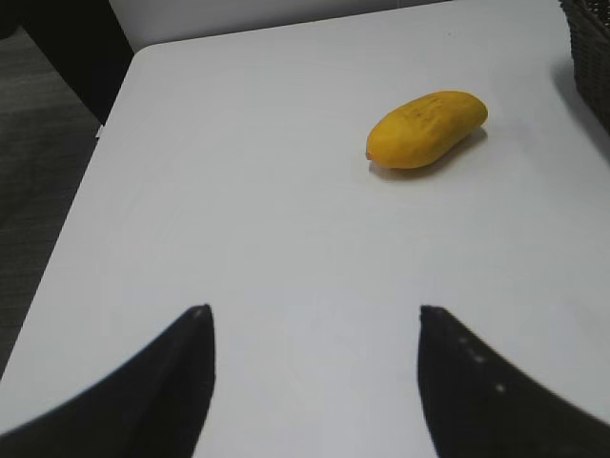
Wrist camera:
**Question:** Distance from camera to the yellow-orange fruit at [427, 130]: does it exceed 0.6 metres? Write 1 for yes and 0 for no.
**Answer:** 0

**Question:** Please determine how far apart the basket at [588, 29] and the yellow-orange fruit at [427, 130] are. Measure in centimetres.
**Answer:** Approx. 15.4 centimetres.

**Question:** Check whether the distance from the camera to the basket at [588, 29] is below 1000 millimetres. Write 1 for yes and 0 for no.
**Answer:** 1

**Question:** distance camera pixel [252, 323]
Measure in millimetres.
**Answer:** Approx. 369 millimetres.

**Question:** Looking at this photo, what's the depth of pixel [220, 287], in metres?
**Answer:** Approx. 0.393 metres.

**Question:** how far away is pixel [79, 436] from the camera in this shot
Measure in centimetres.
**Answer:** Approx. 6.6 centimetres.

